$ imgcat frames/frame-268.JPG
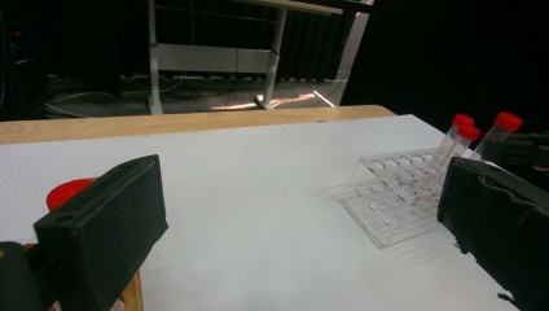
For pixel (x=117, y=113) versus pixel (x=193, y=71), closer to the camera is pixel (x=117, y=113).
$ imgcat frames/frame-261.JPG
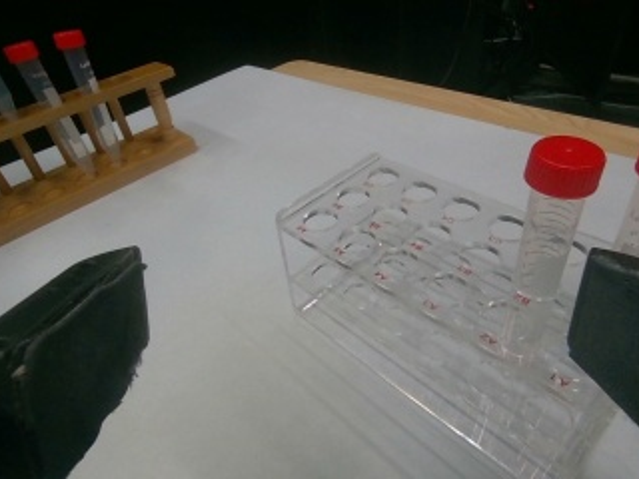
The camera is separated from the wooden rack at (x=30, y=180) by forty centimetres.
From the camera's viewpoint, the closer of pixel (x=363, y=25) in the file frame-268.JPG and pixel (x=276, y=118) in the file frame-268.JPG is pixel (x=276, y=118) in the file frame-268.JPG.
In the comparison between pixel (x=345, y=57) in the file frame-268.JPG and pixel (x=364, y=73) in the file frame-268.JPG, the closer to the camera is pixel (x=364, y=73) in the file frame-268.JPG.
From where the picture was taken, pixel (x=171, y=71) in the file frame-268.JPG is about two hundred eleven centimetres away.
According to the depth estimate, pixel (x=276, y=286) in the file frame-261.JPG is twenty-eight centimetres from the camera.
